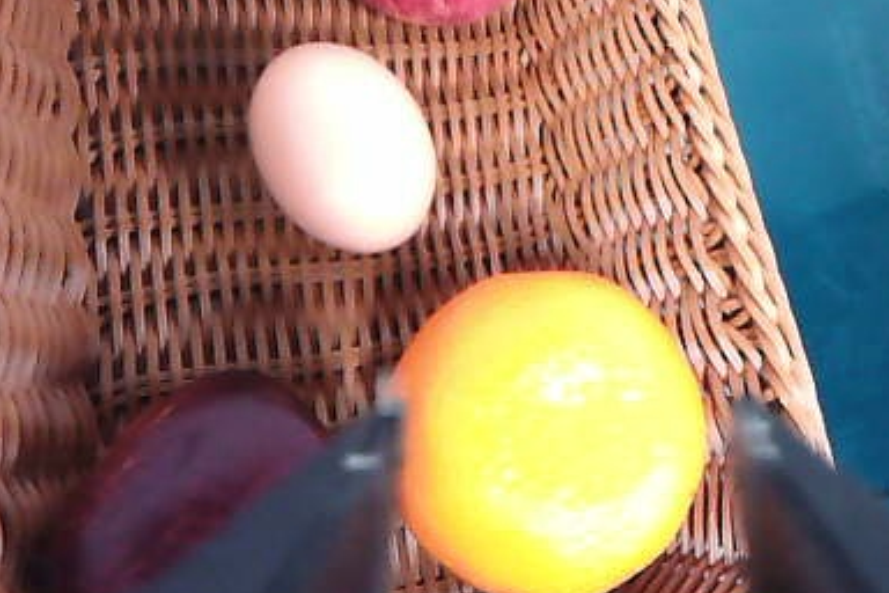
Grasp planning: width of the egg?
roughly 4.3 centimetres
